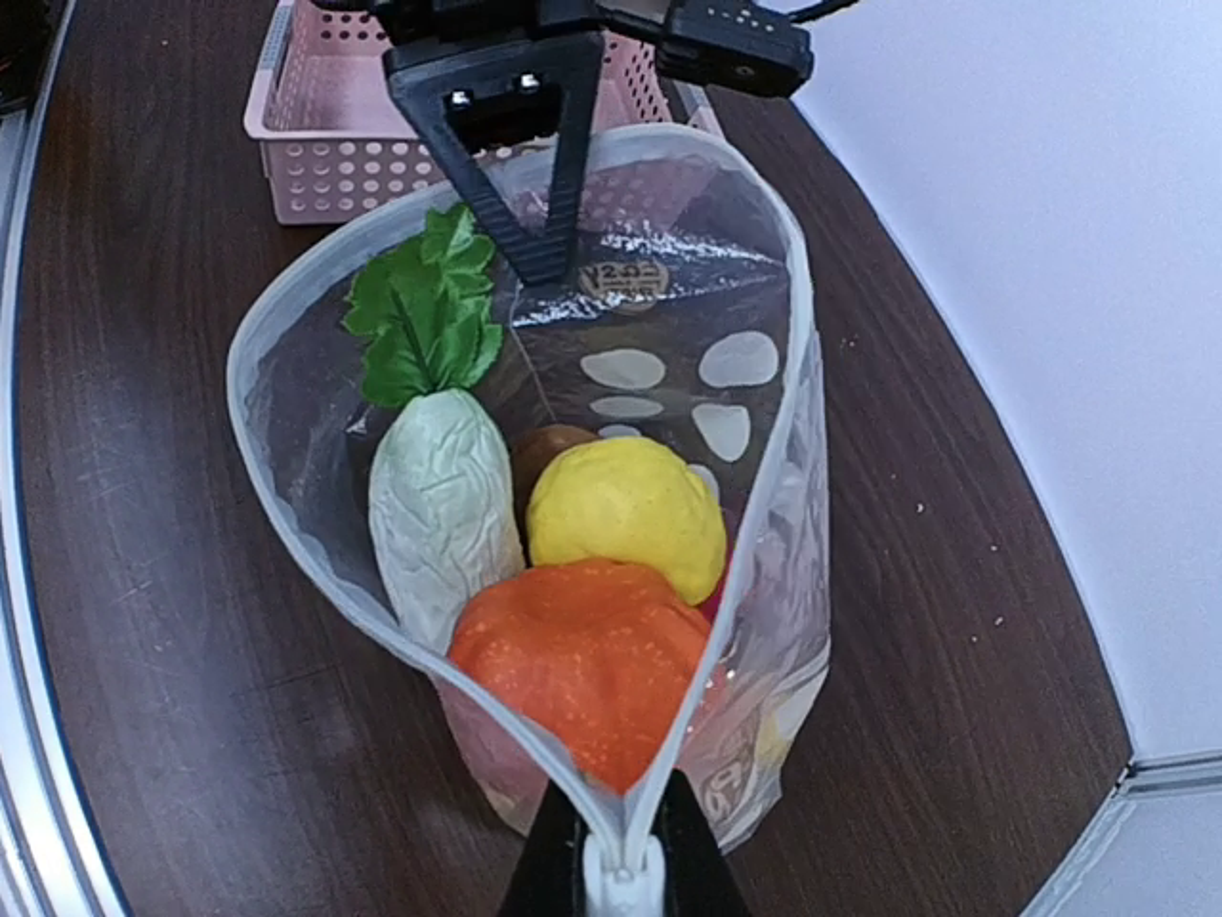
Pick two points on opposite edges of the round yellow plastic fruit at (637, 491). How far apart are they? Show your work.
True span ≈ 4.0 cm
Edges: (620, 560), (650, 442)
Span in the image = √((650 − 620)² + (560 − 442)²) = 122 px
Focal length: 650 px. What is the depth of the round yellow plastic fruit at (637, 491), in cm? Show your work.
Distance = focal length × true span ÷ span in the image = 650 × 4.0 ÷ 122 = 21.3 cm
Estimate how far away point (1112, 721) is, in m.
0.436
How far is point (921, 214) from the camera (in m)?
0.555
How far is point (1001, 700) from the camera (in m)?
0.398
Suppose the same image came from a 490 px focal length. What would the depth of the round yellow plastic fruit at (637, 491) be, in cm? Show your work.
Distance = focal length × true span ÷ span in the image = 490 × 4.0 ÷ 122 = 16.1 cm
